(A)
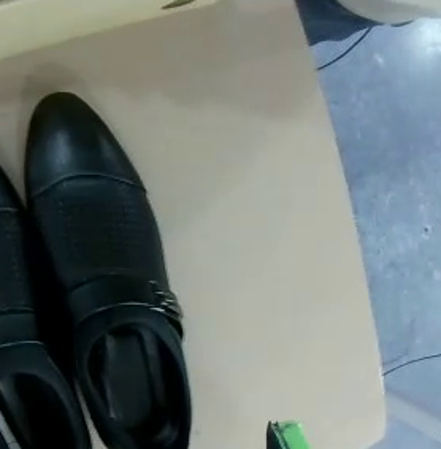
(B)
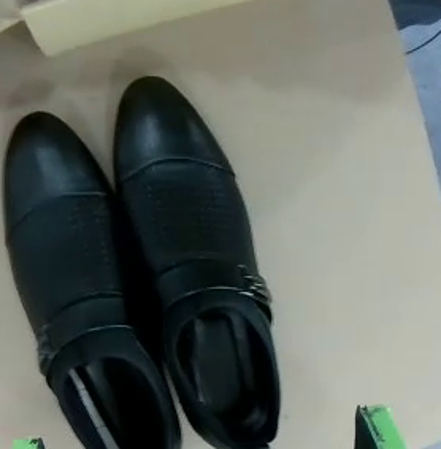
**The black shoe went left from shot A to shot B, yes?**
No

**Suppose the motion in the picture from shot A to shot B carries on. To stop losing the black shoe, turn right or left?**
Right

